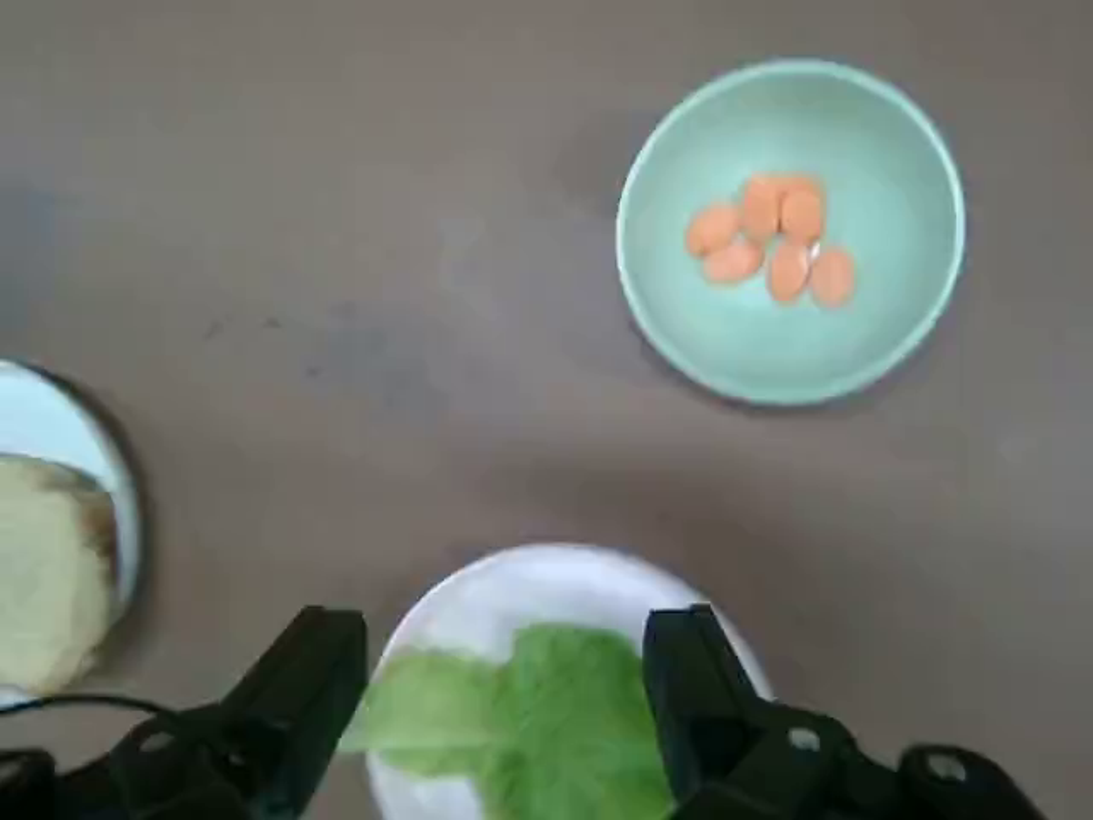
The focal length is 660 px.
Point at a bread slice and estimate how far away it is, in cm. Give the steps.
Location: (55, 511)
Edges: (57, 465), (57, 689)
Size in pixels = 689 − 465 = 224 px
Physical size ≈ 10.8 cm
Distance = focal length × physical size / size in pixels = 660 × 10.8 / 224 = 31.8 cm
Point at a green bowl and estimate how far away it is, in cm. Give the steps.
Location: (817, 118)
Edges: (617, 232), (964, 232)
Size in pixels = 964 − 617 = 347 px
Physical size ≈ 12.8 cm
Distance = focal length × physical size / size in pixels = 660 × 12.8 / 347 = 24.3 cm
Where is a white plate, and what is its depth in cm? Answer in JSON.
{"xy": [518, 588], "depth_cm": 30.1}
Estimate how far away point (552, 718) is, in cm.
29.8
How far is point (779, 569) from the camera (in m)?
0.296
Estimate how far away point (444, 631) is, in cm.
30.6
